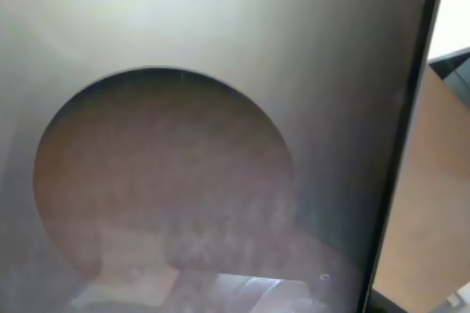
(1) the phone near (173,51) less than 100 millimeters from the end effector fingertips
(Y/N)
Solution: Y
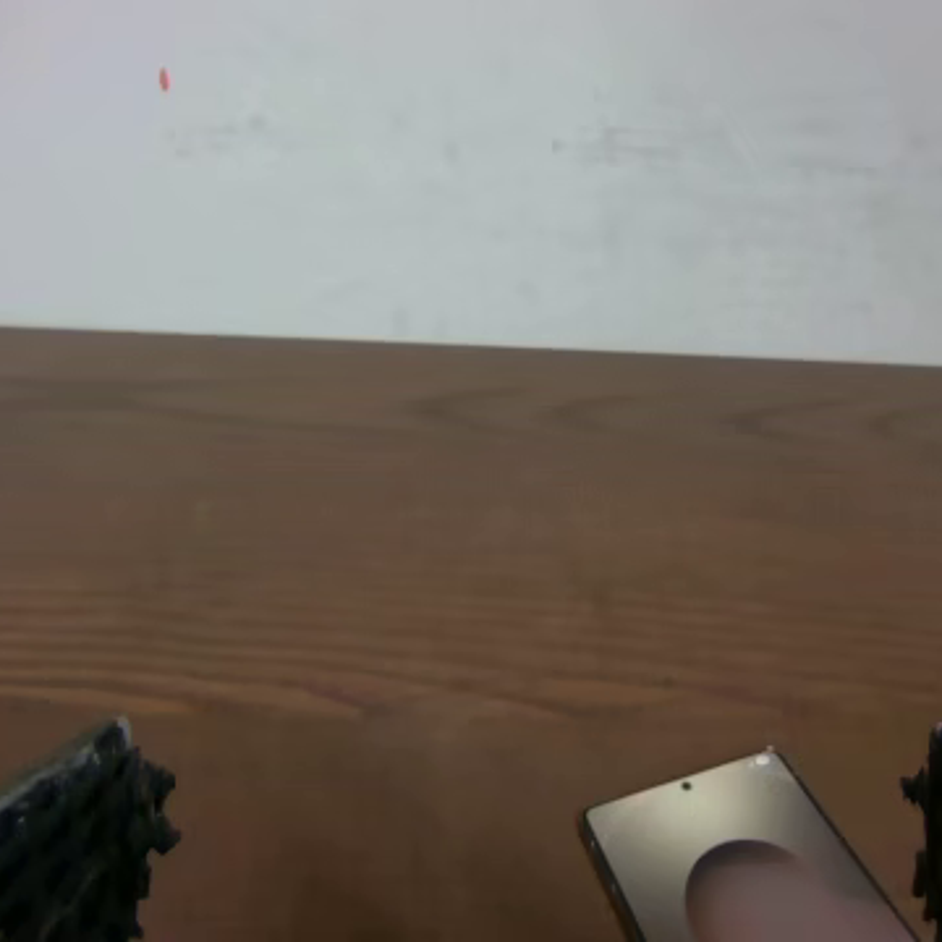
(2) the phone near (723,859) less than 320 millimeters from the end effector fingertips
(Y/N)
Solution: Y
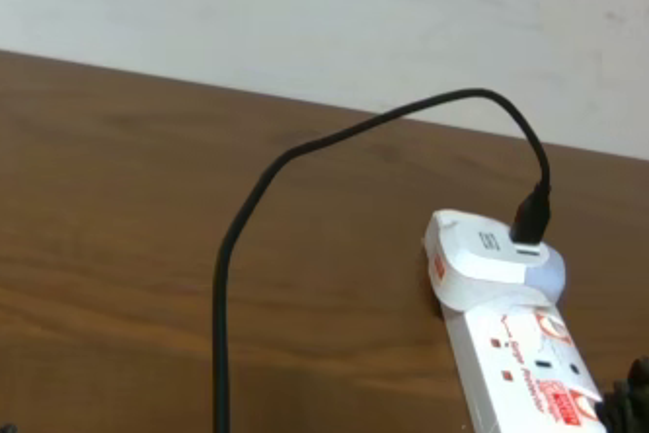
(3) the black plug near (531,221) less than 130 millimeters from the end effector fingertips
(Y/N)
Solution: N
